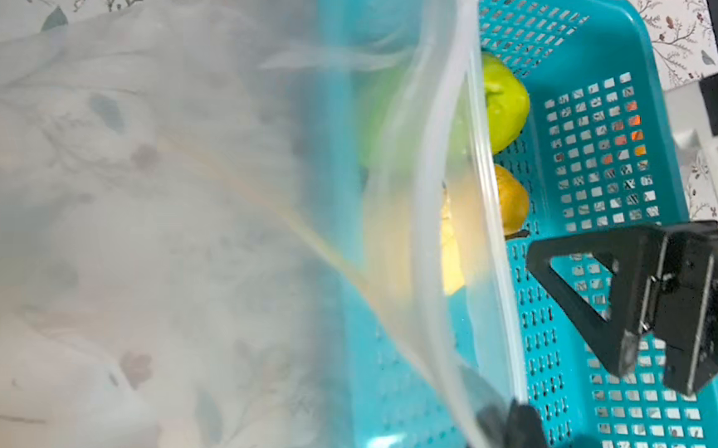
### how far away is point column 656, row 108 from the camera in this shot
around 361 millimetres

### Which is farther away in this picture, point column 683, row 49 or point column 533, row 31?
point column 683, row 49

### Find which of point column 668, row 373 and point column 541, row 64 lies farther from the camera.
point column 541, row 64

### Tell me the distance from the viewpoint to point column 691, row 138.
around 255 millimetres

